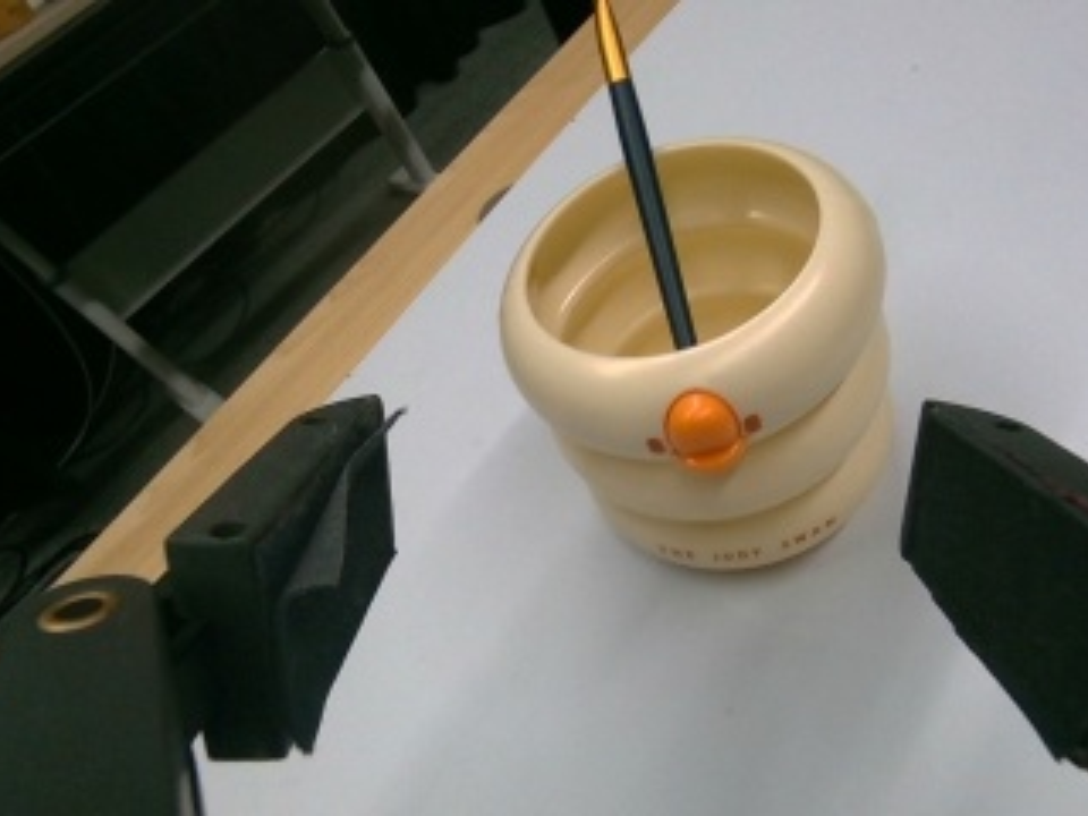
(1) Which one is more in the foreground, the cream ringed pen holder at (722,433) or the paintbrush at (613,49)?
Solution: cream ringed pen holder
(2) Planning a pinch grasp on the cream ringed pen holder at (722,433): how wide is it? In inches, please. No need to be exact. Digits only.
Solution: 4
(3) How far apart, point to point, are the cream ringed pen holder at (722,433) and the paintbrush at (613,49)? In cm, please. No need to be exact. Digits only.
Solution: 12
